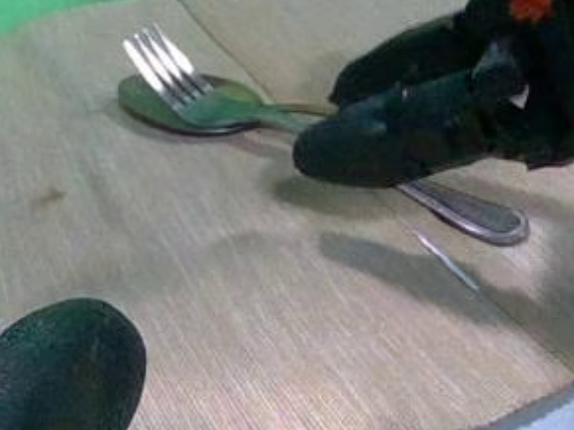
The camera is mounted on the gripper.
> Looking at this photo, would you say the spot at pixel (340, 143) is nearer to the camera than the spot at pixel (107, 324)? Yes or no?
no
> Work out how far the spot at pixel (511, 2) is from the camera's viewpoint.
Estimated at 0.224 m.
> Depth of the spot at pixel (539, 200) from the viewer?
The depth is 0.301 m.
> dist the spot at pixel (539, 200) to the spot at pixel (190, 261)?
Somewhere around 0.132 m.
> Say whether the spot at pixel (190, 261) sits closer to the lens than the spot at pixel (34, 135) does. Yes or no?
yes
